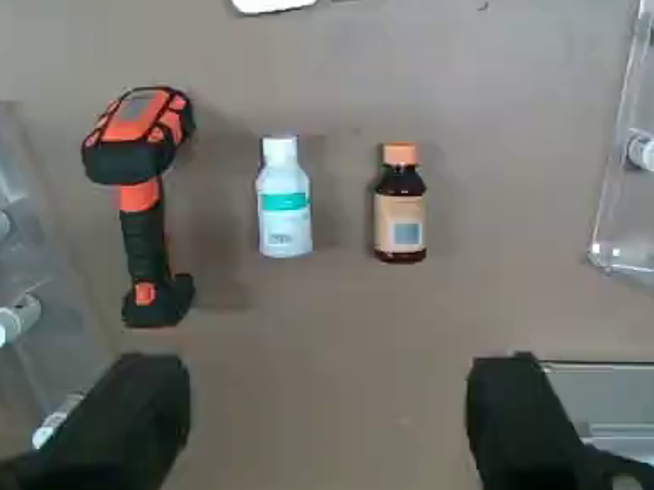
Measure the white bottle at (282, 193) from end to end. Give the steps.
Physical size ≈ 9.9 cm
Edges: (281, 136), (285, 256)
Size in the image = sqrt((285 - 281)^2 + (256 - 136)^2) = 120 px
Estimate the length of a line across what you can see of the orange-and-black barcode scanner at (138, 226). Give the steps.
Physical size ≈ 19.5 cm
Edges: (138, 89), (138, 326)
Size in the image = 326 - 89 = 237 px
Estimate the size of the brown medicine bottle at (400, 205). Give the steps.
Physical size ≈ 9.8 cm
Edges: (400, 144), (400, 262)
Size in the image = 262 - 144 = 118 px
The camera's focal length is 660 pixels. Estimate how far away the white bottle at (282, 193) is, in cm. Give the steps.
Distance = focal length * physical size / size in the image = 660 * 9.9 / 120 = 54.5 cm
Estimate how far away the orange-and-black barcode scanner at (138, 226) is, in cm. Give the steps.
Distance = focal length * physical size / size in the image = 660 * 19.5 / 237 = 54.3 cm
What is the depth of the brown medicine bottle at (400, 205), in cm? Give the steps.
Distance = focal length * physical size / size in the image = 660 * 9.8 / 118 = 54.8 cm
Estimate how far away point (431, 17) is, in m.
0.560
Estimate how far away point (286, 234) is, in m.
0.549
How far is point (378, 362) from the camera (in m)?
0.612
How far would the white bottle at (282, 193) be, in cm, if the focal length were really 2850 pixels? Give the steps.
Distance = focal length * physical size / size in the image = 2850 * 9.9 / 120 = 235.1 cm
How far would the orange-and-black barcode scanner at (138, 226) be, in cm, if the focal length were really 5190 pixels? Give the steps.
Distance = focal length * physical size / size in the image = 5190 * 19.5 / 237 = 427.0 cm
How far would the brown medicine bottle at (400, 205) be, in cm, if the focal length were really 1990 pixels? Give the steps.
Distance = focal length * physical size / size in the image = 1990 * 9.8 / 118 = 165.3 cm
